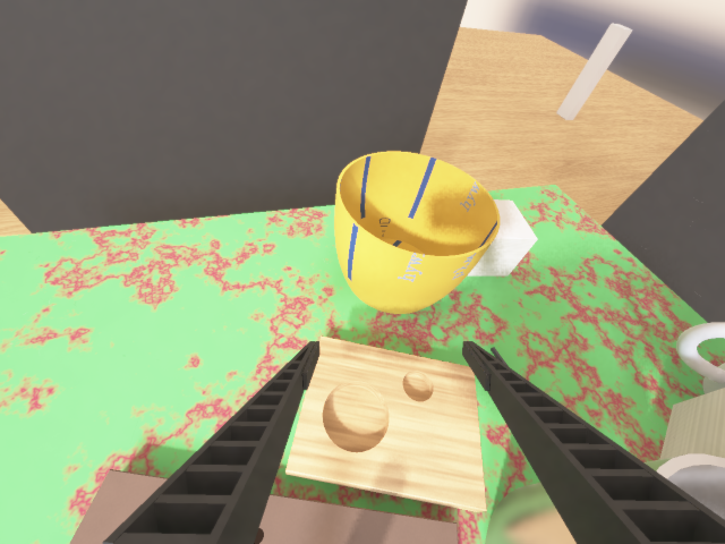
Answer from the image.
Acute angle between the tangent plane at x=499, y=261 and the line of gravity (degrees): 0
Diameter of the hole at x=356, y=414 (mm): 37
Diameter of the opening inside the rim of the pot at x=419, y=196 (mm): 100
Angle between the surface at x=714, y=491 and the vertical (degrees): 0
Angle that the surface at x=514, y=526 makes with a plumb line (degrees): 0
